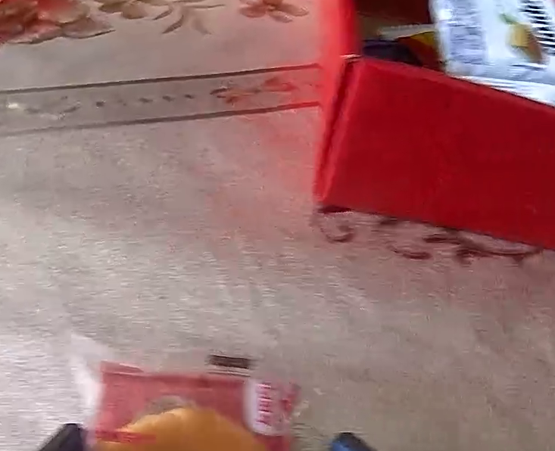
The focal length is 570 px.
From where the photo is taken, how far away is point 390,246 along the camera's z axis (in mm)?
212

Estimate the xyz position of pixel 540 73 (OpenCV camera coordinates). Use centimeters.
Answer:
(10.2, -6.1, 19.7)

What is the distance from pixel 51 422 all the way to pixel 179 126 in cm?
13.5

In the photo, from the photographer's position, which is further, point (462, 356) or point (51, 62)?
point (51, 62)

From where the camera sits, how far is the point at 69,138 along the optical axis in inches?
8.84

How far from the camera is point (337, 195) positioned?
0.215m

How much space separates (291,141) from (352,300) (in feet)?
0.263

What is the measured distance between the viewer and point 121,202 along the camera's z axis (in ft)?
0.675

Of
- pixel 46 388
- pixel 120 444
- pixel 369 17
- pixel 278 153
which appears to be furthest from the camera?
pixel 369 17

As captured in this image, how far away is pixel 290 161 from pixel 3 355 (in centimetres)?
13.4

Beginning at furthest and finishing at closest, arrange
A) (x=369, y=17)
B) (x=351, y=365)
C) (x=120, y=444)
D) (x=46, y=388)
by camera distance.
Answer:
1. (x=369, y=17)
2. (x=351, y=365)
3. (x=46, y=388)
4. (x=120, y=444)

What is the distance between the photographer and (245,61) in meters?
0.277

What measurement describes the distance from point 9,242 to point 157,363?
73 mm

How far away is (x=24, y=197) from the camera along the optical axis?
0.201 m

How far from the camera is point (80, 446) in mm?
118

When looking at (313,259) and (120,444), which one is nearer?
(120,444)

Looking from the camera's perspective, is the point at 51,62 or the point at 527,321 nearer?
the point at 527,321

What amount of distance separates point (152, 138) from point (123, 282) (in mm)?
72

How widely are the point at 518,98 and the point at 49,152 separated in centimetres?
17.8

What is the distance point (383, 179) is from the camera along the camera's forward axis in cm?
20.6

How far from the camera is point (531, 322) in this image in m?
0.200

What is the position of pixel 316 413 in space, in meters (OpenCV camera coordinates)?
(0.012, 0.057, 0.165)

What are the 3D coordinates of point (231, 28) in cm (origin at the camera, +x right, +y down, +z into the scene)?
(-2.3, -10.9, 29.8)
